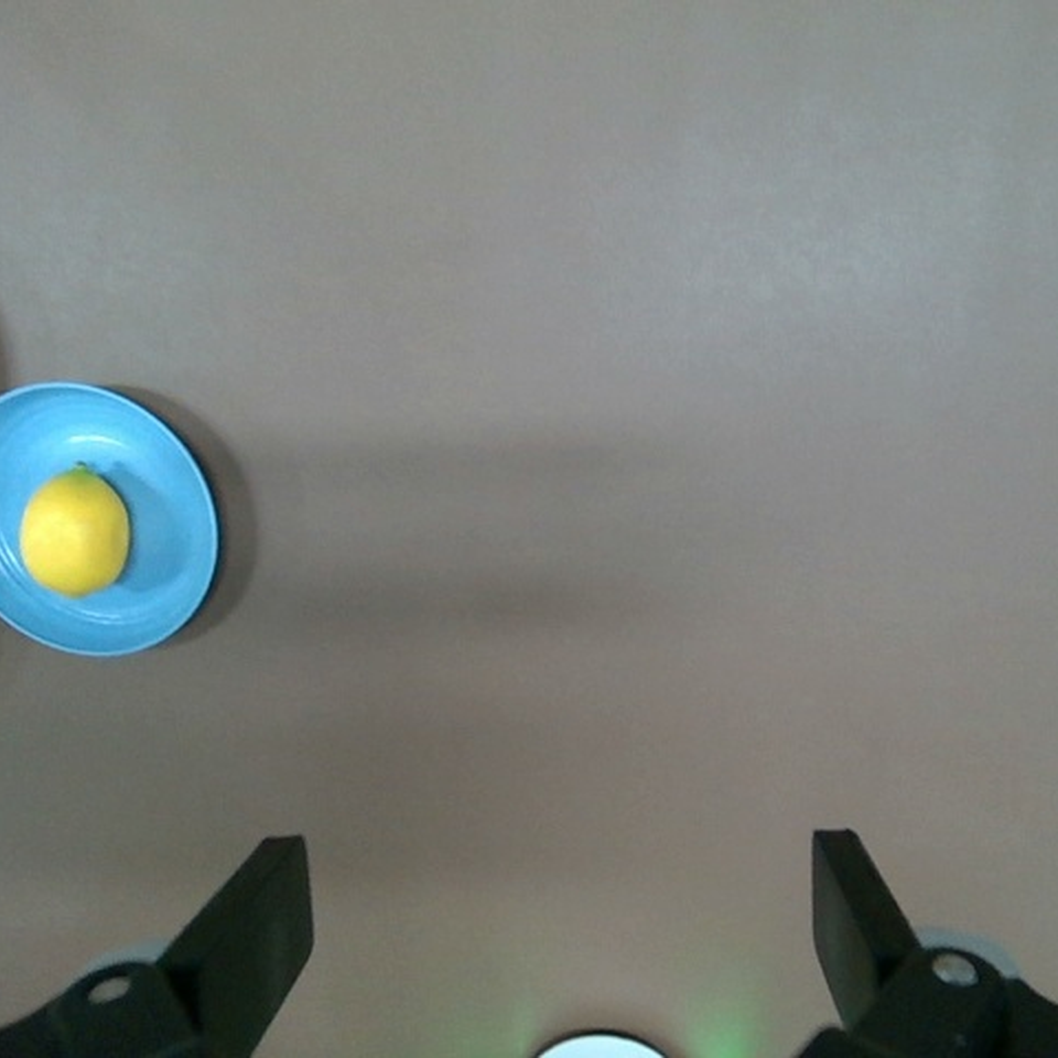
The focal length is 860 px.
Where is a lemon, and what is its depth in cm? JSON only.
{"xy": [73, 538], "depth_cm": 56.4}
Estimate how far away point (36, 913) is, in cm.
71.0
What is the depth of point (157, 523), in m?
0.61
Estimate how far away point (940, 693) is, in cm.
62.2
